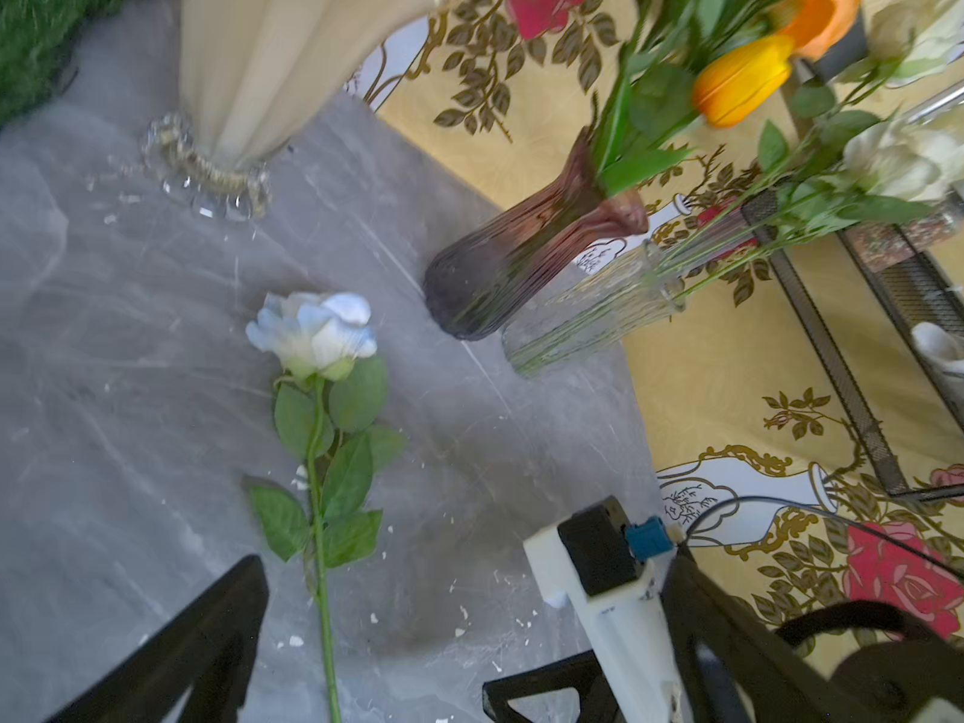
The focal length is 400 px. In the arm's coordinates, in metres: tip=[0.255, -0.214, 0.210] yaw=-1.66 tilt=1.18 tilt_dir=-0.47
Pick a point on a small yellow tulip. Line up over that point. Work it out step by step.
Small yellow tulip: at (741, 76)
Spot straight below the gripper: (212, 603)
Offset right in the image: about 0.116 m
Offset up in the image: about 0.225 m
Image right, in the arm's axes = (cos(yaw), sin(yaw)) = (cos(-1.66), sin(-1.66)) = (-0.089, -0.996)
Image up, in the arm's axes = (-sin(yaw), cos(yaw)) = (0.996, -0.089)
Move = offset right * image right + offset up * image up = 0.116 * (-0.089, -0.996) + 0.225 * (0.996, -0.089) = (0.214, -0.136) m
Goal = tip + move = (0.255, -0.214) + (0.214, -0.136) = (0.469, -0.350) m
Length of the move = sqrt(0.214^2 + (-0.136)^2) = 0.254 m
Lined up to begin with (within 0.02 m)? 0.254 >= 0.02, so no
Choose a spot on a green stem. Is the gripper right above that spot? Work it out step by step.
Green stem: at (320, 382)
Spot straight below the gripper: (212, 603)
Offset right in the image: about 0.029 m
Offset up in the image: about 0.134 m
Image right, in the arm's axes = (cos(yaw), sin(yaw)) = (cos(-1.66), sin(-1.66)) = (-0.089, -0.996)
Image up, in the arm's axes = (-sin(yaw), cos(yaw)) = (0.996, -0.089)
Move = offset right * image right + offset up * image up = 0.029 * (-0.089, -0.996) + 0.134 * (0.996, -0.089) = (0.131, -0.041) m
Goal = tip + move = (0.255, -0.214) + (0.131, -0.041) = (0.386, -0.255) m
Length of the move = sqrt(0.131^2 + (-0.041)^2) = 0.137 m
Lined up (within 0.02 m)? 0.137 >= 0.02, so no
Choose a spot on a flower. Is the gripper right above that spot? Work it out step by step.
Flower: at (312, 327)
Spot straight below the gripper: (212, 603)
Offset right in the image: about 0.005 m
Offset up in the image: about 0.153 m
Image right, in the arm's axes = (cos(yaw), sin(yaw)) = (cos(-1.66), sin(-1.66)) = (-0.089, -0.996)
Image up, in the arm's axes = (-sin(yaw), cos(yaw)) = (0.996, -0.089)
Move = offset right * image right + offset up * image up = 0.005 * (-0.089, -0.996) + 0.153 * (0.996, -0.089) = (0.152, -0.019) m
Goal = tip + move = (0.255, -0.214) + (0.152, -0.019) = (0.407, -0.233) m
Length of the move = sqrt(0.152^2 + (-0.019)^2) = 0.153 m
Lined up (within 0.02 m)? 0.153 >= 0.02, so no
